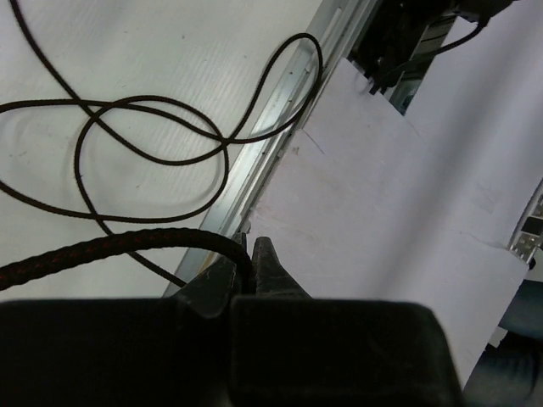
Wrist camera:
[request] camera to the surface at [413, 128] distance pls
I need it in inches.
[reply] About 16.7 inches
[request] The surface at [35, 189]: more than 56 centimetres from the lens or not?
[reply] No
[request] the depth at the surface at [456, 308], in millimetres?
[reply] About 571 millimetres
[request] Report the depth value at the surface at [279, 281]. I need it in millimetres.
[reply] About 92 millimetres
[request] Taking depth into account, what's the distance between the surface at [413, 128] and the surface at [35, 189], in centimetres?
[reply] About 41.6 centimetres
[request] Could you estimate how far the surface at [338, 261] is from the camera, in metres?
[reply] About 0.420 metres
